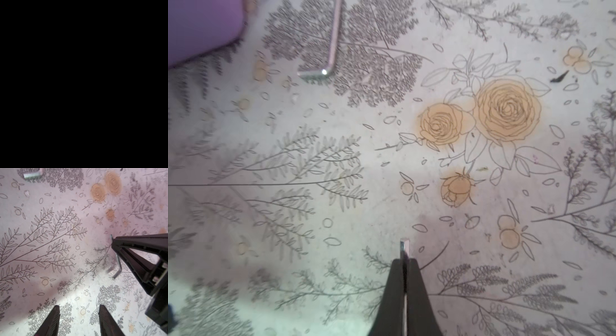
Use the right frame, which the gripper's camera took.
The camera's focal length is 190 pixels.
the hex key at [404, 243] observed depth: 11 cm
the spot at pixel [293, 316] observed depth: 12 cm
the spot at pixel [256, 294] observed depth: 13 cm
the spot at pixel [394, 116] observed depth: 13 cm
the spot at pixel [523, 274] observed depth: 10 cm
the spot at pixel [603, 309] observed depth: 9 cm
